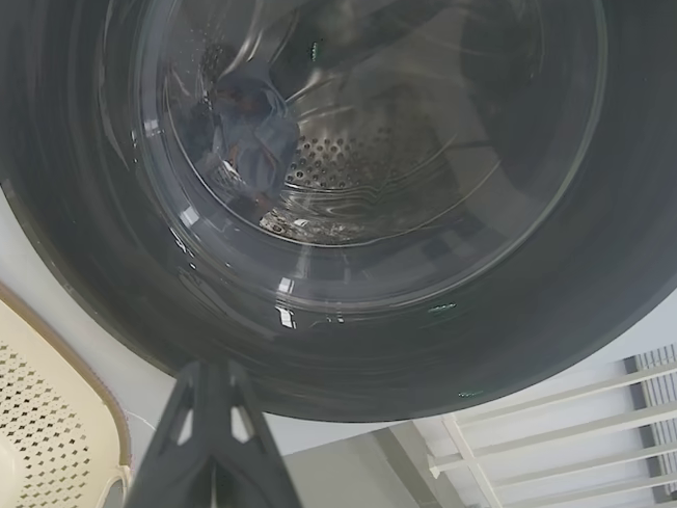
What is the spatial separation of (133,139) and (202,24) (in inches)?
3.44

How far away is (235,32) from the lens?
0.340 metres

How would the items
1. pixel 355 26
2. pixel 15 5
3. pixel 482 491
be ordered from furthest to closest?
pixel 482 491, pixel 355 26, pixel 15 5

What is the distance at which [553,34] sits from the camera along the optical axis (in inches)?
12.94

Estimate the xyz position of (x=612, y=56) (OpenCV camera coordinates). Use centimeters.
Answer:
(14.6, -10.7, 31.3)

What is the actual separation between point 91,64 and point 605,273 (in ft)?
1.151

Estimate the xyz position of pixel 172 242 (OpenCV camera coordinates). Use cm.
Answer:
(-12.3, -0.9, 37.1)

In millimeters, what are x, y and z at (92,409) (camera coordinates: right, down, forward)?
(-235, 152, 452)

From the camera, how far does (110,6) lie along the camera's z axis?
0.921ft

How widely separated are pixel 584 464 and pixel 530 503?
21.8cm

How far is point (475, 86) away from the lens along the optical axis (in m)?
0.371

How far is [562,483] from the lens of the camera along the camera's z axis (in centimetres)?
173.4

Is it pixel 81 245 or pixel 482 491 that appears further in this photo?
pixel 482 491

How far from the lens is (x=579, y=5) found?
0.309m

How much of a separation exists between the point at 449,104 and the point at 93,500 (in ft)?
1.448

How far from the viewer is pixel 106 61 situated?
0.975 feet

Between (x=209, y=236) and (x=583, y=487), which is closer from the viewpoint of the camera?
(x=209, y=236)

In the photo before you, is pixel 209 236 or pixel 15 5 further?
pixel 209 236

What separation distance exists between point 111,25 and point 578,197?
30.6 cm

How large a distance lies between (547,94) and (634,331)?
0.211 m

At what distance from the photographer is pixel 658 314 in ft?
1.424

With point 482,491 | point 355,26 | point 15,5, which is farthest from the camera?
point 482,491

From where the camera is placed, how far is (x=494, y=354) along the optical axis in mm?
401
